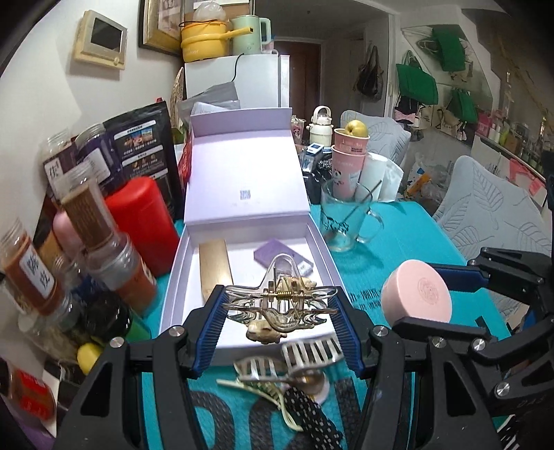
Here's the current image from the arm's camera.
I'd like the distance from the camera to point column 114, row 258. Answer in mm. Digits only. 210
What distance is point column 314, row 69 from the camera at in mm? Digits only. 2853
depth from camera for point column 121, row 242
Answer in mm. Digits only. 230
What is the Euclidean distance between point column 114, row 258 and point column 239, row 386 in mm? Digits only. 214
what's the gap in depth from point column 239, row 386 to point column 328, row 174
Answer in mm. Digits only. 472
